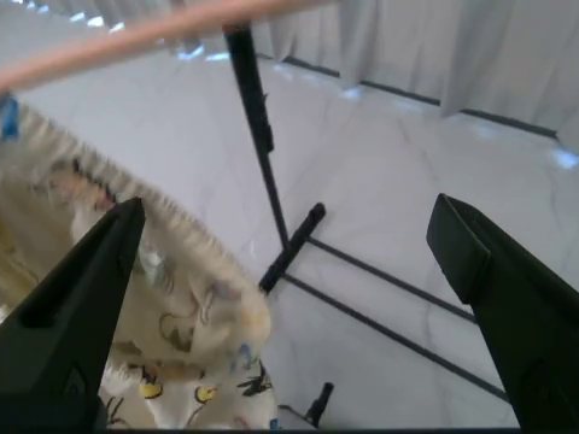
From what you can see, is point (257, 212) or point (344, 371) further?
point (257, 212)

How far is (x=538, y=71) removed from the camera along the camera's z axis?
1.199 meters

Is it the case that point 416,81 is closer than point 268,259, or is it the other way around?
point 268,259

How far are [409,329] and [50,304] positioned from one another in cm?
105.1

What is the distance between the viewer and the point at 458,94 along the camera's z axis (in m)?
1.353

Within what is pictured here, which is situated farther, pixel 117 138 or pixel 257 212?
pixel 117 138

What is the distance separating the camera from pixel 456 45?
1.210 m

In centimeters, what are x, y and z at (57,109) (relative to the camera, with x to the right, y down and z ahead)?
(-108.8, -50.6, 175.4)

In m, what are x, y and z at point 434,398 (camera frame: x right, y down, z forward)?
(0.338, 0.426, 0.948)

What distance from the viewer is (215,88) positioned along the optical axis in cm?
166.6

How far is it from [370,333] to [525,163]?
731mm

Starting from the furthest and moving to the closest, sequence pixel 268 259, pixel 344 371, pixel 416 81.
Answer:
pixel 416 81 → pixel 268 259 → pixel 344 371

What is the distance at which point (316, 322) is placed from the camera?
1.077 metres

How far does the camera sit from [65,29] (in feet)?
6.922

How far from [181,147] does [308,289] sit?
773 millimetres

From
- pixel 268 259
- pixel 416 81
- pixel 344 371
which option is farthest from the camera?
pixel 416 81

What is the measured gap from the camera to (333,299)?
109.9 cm

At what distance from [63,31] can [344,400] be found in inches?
91.97

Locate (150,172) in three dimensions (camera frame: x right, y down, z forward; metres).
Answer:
(-0.532, -0.168, 1.463)

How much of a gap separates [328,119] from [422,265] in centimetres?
64.7

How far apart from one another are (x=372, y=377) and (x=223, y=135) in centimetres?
99.6

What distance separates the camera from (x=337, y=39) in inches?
57.28

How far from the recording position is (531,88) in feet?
4.093
